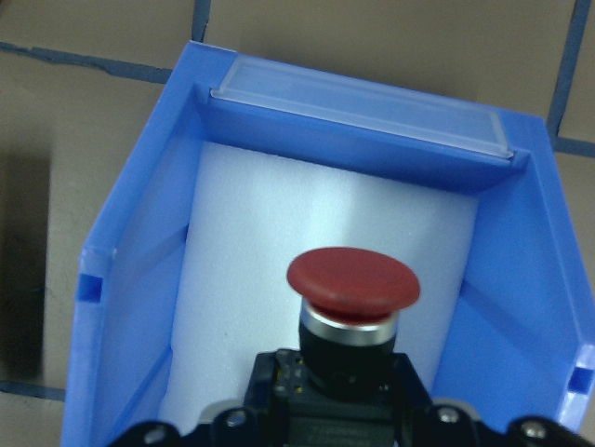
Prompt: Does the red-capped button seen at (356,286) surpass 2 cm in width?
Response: yes

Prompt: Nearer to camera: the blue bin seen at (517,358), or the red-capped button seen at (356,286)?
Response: Between the blue bin seen at (517,358) and the red-capped button seen at (356,286), the one that comes first in depth is the red-capped button.

